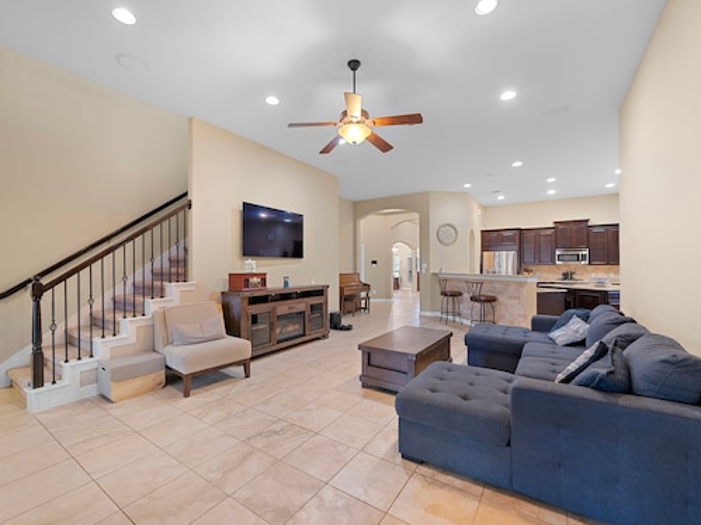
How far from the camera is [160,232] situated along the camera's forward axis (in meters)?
4.63

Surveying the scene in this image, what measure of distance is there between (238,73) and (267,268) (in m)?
2.87

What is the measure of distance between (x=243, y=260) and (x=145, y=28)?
2.90m

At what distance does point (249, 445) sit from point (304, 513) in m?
0.78

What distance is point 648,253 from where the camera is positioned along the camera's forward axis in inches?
111

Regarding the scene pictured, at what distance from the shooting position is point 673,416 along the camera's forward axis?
1423mm

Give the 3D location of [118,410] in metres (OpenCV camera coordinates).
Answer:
(-2.08, 1.33, 2.74)

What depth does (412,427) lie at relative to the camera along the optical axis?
205cm

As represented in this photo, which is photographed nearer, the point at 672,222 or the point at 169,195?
the point at 672,222

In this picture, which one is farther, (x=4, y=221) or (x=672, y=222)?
(x=4, y=221)

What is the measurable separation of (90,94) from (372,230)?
336 inches

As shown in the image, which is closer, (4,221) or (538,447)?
(538,447)

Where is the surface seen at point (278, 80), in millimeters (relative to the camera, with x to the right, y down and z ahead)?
(-756, -1887, 3285)

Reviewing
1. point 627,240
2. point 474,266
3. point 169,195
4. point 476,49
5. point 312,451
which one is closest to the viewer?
point 312,451

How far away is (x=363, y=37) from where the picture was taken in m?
2.66

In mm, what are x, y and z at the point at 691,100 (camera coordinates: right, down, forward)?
(2073, -986, 1995)

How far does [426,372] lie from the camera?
8.13 ft

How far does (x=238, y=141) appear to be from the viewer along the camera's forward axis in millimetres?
4653

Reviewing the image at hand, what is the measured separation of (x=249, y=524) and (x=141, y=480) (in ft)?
2.72

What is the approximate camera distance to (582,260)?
28.7 ft

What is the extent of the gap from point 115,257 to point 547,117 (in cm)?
620

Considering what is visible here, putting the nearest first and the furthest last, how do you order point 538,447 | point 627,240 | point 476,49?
point 538,447 → point 476,49 → point 627,240

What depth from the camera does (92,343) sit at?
325 centimetres
